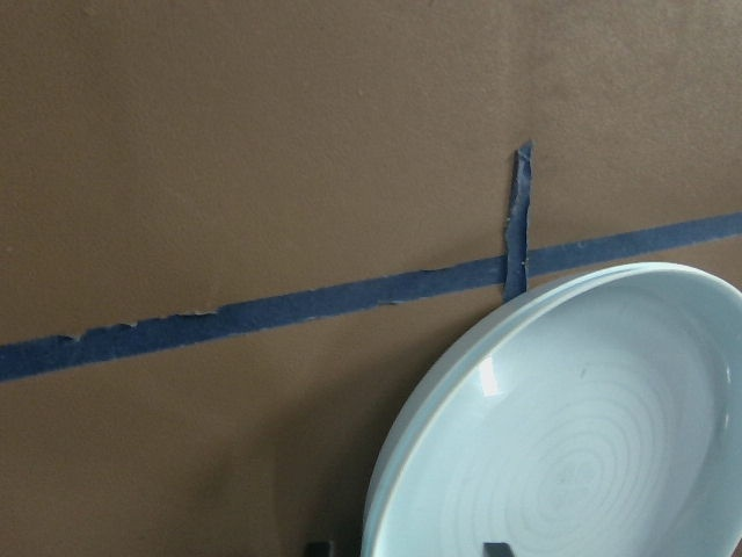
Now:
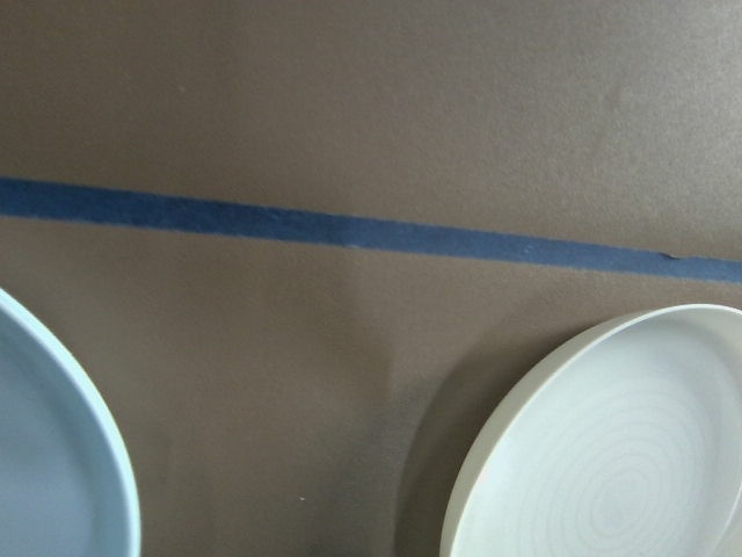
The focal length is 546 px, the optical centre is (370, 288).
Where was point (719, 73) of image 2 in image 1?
out of view
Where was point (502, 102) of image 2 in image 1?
out of view
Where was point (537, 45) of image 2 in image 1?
out of view
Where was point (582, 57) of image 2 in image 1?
out of view
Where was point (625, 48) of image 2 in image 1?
out of view
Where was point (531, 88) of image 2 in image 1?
out of view
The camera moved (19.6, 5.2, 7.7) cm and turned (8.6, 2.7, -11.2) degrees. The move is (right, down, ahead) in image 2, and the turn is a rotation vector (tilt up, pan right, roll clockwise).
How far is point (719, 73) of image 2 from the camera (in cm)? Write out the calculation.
Match in image 1: out of view, so can't triangulate
Depth: about 21.3 cm
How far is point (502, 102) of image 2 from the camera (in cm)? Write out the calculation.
Match in image 1: out of view, so can't triangulate
Depth: about 18.3 cm
